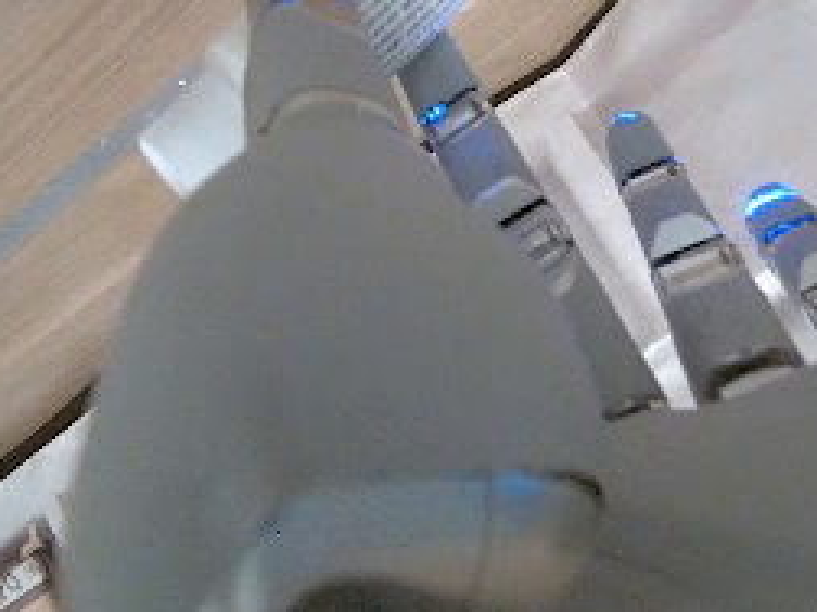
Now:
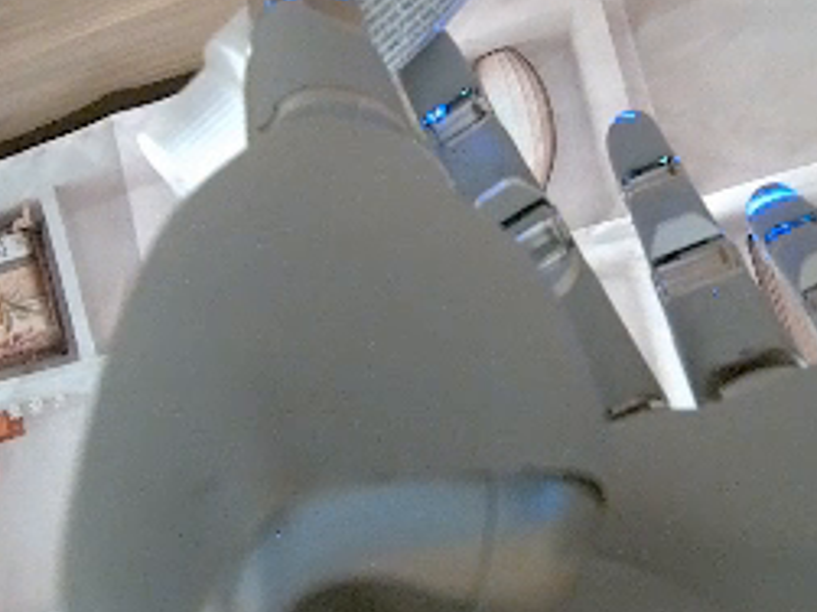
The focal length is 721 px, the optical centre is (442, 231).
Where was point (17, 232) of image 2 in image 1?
[28, 558]
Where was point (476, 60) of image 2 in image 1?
hidden
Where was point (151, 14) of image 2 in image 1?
[111, 290]
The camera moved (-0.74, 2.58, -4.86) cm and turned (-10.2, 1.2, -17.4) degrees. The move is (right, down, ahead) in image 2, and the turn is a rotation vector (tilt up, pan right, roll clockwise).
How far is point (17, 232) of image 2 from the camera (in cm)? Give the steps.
Same point in image 1: (28, 558)
Lens distortion: small, but non-square pixels can throw off triangulation
Estimated depth ≈ 65.2 cm
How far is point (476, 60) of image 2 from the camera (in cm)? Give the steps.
Same point in image 1: hidden, so can't triangulate
Estimated depth ≈ 52.6 cm
